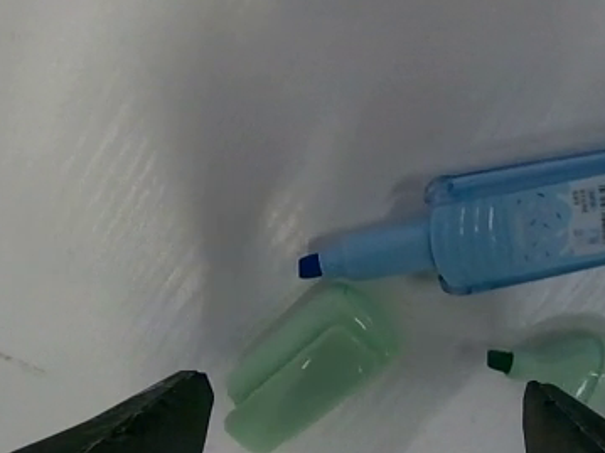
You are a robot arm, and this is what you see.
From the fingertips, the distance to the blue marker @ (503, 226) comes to 1.9 in.
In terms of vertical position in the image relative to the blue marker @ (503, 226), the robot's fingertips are further down.
